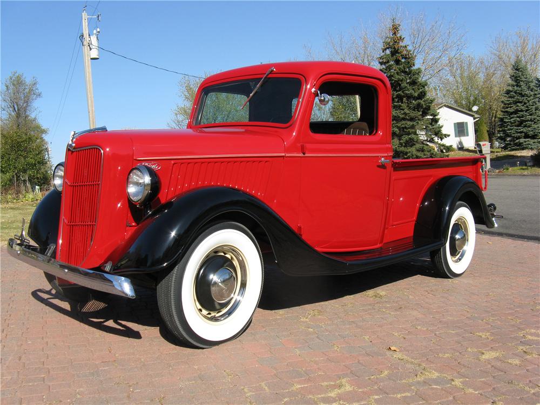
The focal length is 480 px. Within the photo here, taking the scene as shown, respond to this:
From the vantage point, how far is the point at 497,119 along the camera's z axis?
4284cm

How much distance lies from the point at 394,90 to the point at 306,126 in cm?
2006

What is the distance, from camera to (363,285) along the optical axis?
16.4 feet

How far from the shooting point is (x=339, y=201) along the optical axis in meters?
4.23

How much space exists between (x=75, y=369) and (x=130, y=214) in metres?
1.05

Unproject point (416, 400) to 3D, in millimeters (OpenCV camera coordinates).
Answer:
(789, 1072, 2584)

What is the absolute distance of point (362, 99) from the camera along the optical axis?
187 inches

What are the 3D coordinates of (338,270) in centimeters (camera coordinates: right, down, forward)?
(56, 56, 392)

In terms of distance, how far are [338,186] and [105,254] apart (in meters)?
2.02

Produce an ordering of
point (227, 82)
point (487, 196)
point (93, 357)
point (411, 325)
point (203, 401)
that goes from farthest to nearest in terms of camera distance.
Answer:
point (487, 196), point (227, 82), point (411, 325), point (93, 357), point (203, 401)

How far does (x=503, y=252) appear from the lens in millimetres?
6816

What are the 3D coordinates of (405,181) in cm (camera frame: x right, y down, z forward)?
(140, -21, 494)

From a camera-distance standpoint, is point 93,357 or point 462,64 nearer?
point 93,357

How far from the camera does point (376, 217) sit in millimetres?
4621

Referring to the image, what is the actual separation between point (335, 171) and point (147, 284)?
187 centimetres

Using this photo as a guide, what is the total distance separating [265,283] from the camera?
5.07m

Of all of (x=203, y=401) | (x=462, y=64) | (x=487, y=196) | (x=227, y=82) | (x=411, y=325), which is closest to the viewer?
(x=203, y=401)

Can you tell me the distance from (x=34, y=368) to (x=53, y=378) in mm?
253

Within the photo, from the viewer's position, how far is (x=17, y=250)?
11.9ft

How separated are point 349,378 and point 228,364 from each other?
2.47 feet

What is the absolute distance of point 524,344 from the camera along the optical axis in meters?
3.42

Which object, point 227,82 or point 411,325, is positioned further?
point 227,82

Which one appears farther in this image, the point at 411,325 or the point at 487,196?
the point at 487,196
